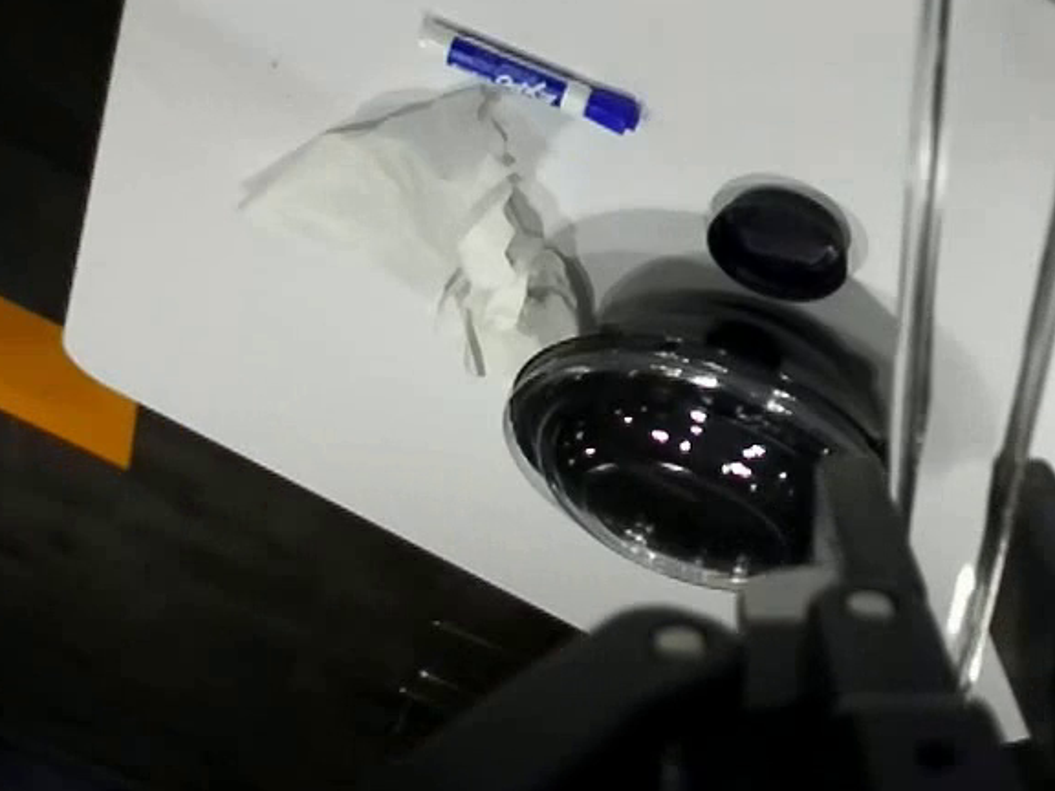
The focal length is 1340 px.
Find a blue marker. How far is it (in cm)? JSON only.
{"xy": [469, 54], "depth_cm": 69.4}
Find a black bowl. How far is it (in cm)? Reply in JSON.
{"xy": [682, 414], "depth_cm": 74.2}
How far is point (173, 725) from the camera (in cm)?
514.1
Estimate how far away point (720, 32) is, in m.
0.64
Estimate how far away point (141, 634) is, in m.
4.28
